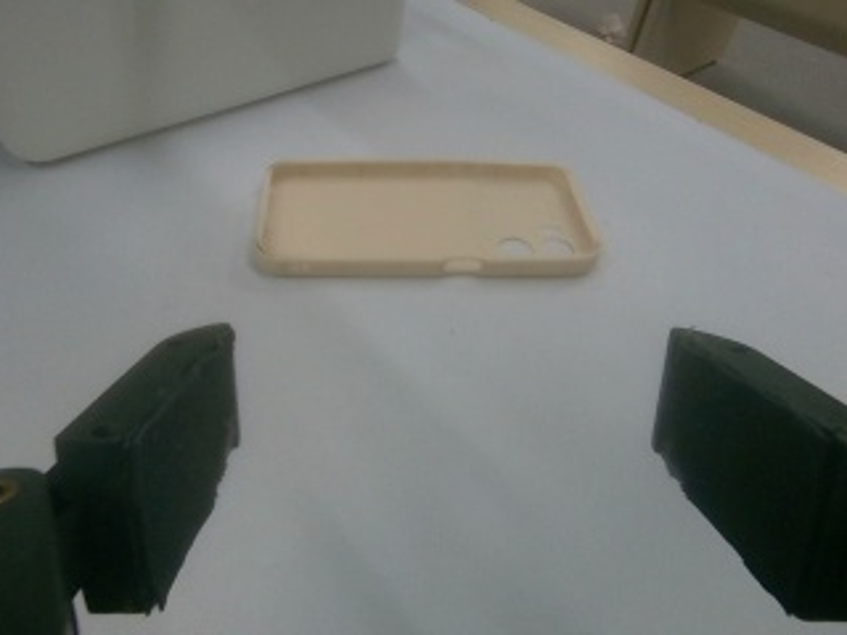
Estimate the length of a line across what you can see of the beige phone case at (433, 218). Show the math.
Actual span ~ 16.8 cm
Endpoints: (260, 218), (588, 218)
Span in pixels = 588 - 260 = 328 px
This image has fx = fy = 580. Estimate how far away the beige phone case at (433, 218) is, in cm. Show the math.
Distance from the camera = focal length * actual span / span in pixels = 580 * 16.8 / 328 = 29.7 cm
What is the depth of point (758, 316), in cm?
26.7
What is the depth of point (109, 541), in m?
0.065
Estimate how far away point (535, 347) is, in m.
0.248
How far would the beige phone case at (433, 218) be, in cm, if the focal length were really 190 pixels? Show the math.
Distance from the camera = focal length * actual span / span in pixels = 190 * 16.8 / 328 = 9.7 cm
